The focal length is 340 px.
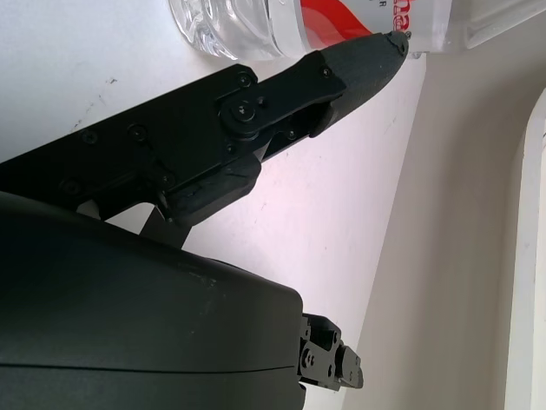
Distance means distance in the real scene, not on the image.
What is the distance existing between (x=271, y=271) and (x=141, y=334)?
0.735ft

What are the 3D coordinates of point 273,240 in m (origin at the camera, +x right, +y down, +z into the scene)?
(0.000, 0.029, 0.278)

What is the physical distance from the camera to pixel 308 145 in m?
0.314

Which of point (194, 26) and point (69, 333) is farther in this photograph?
point (194, 26)

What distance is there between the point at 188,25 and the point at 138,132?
11.0 centimetres

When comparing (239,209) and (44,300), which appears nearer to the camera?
(44,300)

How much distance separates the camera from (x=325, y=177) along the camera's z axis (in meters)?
0.358

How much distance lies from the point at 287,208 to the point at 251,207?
0.190 ft

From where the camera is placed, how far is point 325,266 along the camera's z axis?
0.395m

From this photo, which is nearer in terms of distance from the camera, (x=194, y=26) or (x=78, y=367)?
(x=78, y=367)

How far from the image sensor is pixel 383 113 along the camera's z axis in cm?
53.3

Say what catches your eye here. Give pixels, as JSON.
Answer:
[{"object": "bottle", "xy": [255, 26]}]

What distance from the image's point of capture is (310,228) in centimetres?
34.1

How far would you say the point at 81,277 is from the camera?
0.054 meters

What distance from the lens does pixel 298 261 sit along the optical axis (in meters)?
0.326

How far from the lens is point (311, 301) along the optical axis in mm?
372

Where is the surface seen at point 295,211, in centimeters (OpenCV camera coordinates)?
(2.0, 0.6, 30.8)
